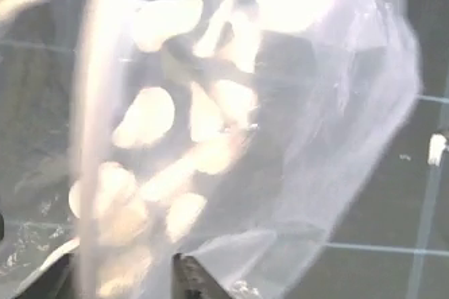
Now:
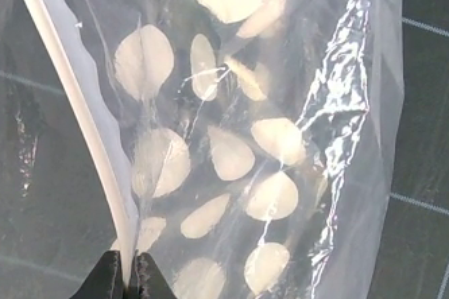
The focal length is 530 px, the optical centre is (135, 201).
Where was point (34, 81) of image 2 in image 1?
out of view
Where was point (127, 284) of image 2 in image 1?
on the gripper
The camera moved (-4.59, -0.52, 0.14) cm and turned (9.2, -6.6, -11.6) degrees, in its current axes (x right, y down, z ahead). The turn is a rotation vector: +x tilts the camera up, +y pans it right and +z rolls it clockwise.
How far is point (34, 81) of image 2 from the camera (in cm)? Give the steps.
In image 1: out of view, so can't triangulate
Depth ~ 32.2 cm
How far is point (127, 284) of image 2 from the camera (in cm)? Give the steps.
In image 1: it moves with the camera, so can't triangulate
Depth ~ 11.7 cm
